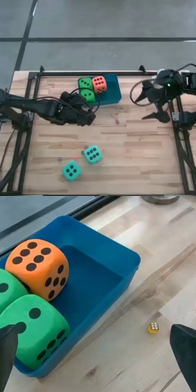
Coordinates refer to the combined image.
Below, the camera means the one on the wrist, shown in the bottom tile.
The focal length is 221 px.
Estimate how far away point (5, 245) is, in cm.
172.2
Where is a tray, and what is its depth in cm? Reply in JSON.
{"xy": [90, 278], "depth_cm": 42.3}
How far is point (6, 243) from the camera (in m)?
1.732
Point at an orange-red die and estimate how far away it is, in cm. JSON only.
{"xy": [37, 268], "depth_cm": 33.7}
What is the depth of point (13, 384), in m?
0.328
